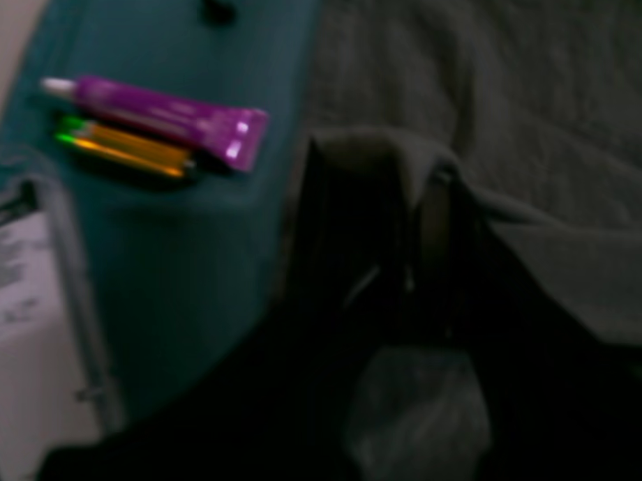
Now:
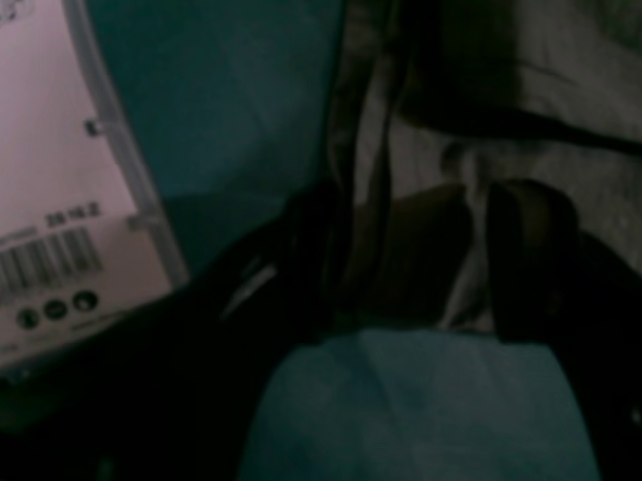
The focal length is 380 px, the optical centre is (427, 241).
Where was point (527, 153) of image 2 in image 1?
[441, 362]
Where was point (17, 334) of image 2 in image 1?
out of view
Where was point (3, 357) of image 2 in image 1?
out of view
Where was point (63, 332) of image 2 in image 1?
out of view
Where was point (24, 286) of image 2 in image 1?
out of view
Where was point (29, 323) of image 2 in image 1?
out of view
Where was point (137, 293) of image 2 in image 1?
out of view
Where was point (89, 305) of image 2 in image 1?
out of view
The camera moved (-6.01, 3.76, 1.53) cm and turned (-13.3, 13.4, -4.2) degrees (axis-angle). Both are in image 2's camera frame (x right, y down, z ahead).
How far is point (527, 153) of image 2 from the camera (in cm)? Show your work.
Same point in image 1: (441, 362)
Lens distortion: small
Corrected for the turn = (441, 362) rotated by (13.3, -13.4, 4.2) degrees = (347, 269)
Disparity in x = 347 - 527 = -180 px
Pixels from centre = 347 - 427 = -80 px
Depth = (focal length * move right - pixels from centre * move ahead) / disparity = (380 * (-6.01) - (-80) * 1.53) / (-180) = (-2283.8 - (-122.4)) / (-180) = -2161.4 / (-180) = 12.0 cm
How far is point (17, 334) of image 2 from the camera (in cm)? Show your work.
Same point in image 1: out of view, so can't triangulate
Depth by eye: about 8.3 cm
